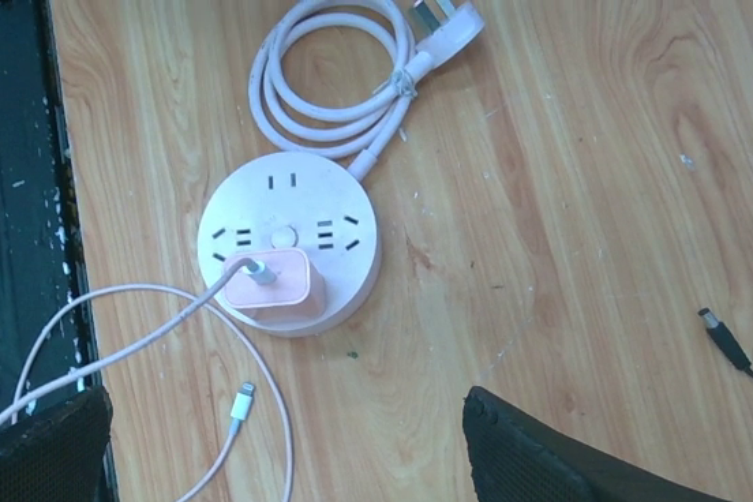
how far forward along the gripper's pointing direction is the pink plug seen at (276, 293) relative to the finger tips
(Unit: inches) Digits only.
4.1
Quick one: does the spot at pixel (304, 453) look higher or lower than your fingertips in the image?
lower
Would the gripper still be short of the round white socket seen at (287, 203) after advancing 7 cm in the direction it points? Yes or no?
yes
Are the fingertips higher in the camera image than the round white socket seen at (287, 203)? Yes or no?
no
